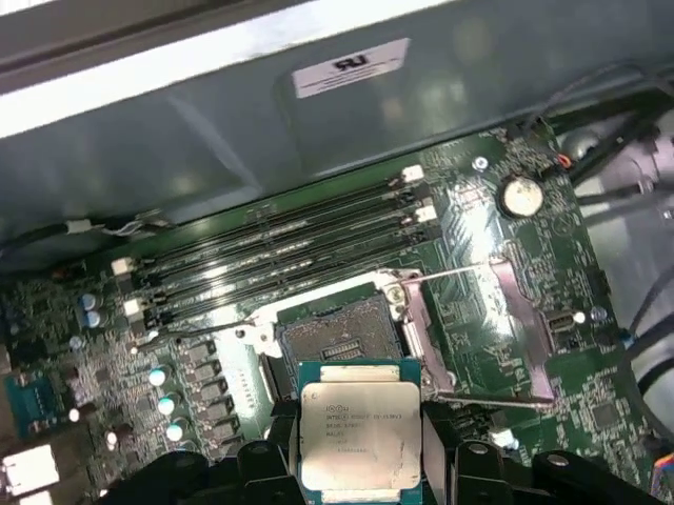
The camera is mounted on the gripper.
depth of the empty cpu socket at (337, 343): 0.214 m
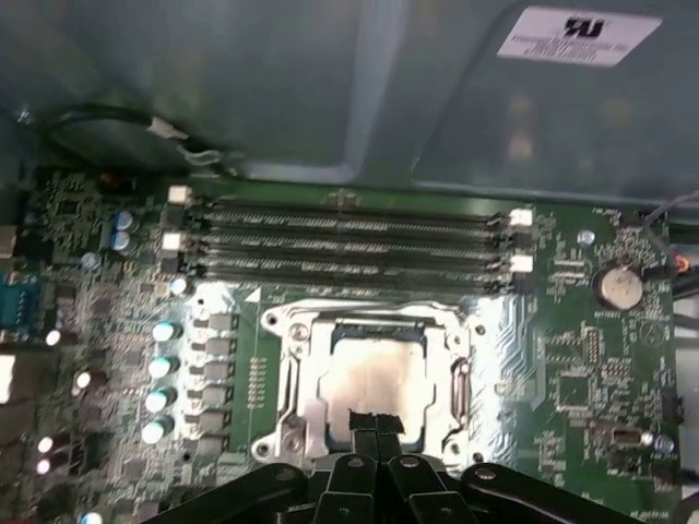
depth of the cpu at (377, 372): 0.187 m
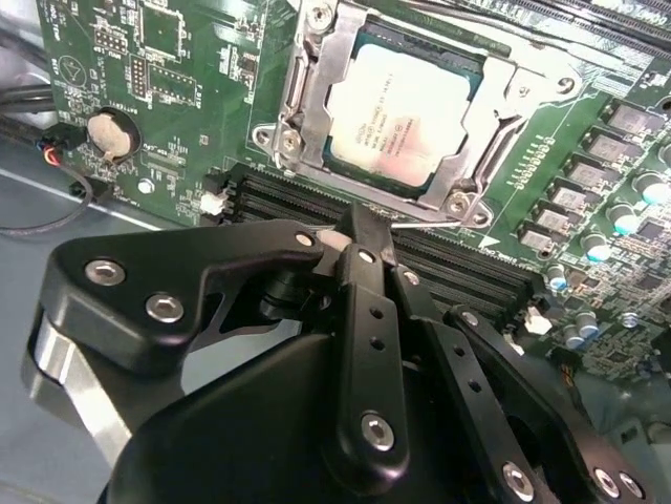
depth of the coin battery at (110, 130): 0.179 m
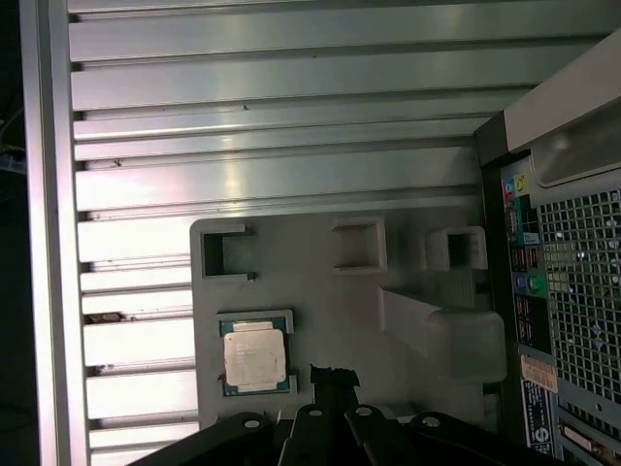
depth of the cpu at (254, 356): 0.275 m
